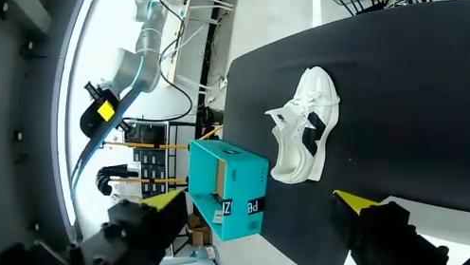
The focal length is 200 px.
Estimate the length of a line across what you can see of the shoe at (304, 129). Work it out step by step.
Physical size ≈ 24.3 cm
Opposite edges: (300, 80), (309, 179)
Size in the image = √((309 - 300)² + (179 - 80)²) = 99 px
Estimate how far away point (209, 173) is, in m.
0.96
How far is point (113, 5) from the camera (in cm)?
229.0
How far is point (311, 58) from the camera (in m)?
0.53
